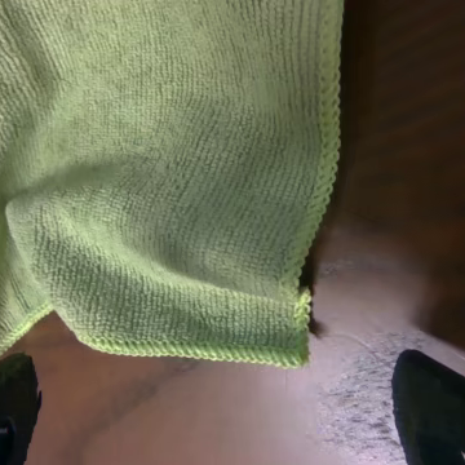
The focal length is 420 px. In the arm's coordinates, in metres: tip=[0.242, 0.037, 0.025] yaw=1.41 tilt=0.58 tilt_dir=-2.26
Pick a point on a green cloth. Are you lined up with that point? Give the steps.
Green cloth: at (102, 133)
Where the gripper would land: (259, 340)
Error right in the picture ≈ -0.064 m
Error up in the picture ≈ 0.061 m
Picture right, in the arm's axes = (cos(yaw), sin(yaw)) = (cos(1.41), sin(1.41)) = (0.160, 0.987)
Picture up, in the arm's axes = (-sin(yaw), cos(yaw)) = (-0.987, 0.160)
Move = error right × picture right + error up × picture up = -0.064 × (0.160, 0.987) + 0.061 × (-0.987, 0.160) = (-0.070, -0.053) m
New position = tip + move = (0.242, 0.037) + (-0.070, -0.053) = (0.172, -0.016) m
Length of the move = √((-0.070)² + (-0.053)²) = 0.088 m
Lined up (within 0.02 m)? 0.088 ≥ 0.02, so no
